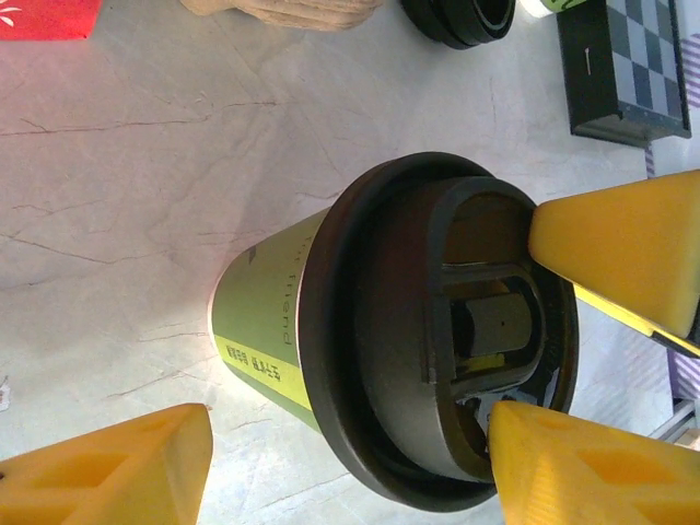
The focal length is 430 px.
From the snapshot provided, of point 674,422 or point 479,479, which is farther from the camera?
point 674,422

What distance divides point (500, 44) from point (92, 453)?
36.7 centimetres

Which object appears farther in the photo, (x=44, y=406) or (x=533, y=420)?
(x=44, y=406)

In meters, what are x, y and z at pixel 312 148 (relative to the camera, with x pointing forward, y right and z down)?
(0.220, -0.016, -0.059)

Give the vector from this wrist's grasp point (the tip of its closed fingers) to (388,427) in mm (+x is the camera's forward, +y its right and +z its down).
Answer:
(-6, 8, -2)

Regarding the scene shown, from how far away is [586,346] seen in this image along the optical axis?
37.7 centimetres

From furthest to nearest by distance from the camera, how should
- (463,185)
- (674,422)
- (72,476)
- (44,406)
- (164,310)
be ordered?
(674,422) → (164,310) → (44,406) → (463,185) → (72,476)

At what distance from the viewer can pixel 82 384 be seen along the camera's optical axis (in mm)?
153

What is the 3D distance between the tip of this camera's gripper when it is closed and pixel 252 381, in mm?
60

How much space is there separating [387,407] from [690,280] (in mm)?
64

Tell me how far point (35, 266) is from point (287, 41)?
0.154 meters

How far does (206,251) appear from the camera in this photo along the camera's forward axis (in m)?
0.184

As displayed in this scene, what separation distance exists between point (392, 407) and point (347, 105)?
191 millimetres

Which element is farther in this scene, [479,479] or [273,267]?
[273,267]

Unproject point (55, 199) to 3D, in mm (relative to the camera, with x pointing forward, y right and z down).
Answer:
(153, -104, -23)

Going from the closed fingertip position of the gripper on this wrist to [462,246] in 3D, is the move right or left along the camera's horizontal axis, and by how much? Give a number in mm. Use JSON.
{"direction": "right", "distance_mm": 27}

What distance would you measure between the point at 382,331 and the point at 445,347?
0.013 metres

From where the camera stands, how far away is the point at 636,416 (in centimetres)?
42.7

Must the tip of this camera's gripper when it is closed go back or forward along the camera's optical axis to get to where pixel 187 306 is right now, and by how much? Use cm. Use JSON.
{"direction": "forward", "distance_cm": 8.5}

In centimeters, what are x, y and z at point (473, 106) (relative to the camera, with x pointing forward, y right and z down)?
(30.3, 9.2, -11.2)

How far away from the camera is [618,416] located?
15.90 inches

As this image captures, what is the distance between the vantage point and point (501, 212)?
0.107m

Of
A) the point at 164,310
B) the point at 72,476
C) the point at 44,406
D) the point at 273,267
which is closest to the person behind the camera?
the point at 72,476

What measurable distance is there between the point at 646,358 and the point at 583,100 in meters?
0.281

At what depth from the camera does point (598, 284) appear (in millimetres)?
96

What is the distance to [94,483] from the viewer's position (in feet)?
0.232

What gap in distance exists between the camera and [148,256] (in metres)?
0.170
